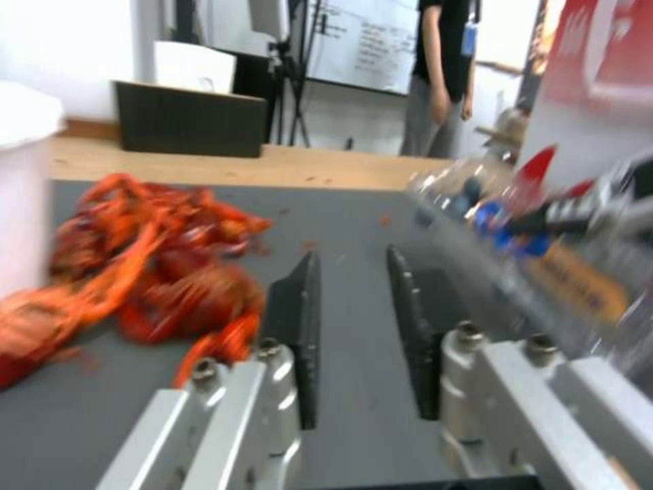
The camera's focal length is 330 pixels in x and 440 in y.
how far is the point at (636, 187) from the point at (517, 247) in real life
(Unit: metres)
0.082 metres
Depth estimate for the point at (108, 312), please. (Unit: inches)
7.7 inches
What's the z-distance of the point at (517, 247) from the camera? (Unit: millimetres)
285 millimetres
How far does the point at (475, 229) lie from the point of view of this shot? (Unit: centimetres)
30.7 centimetres
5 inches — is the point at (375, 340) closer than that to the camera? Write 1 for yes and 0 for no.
0
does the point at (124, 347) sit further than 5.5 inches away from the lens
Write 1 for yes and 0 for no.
1
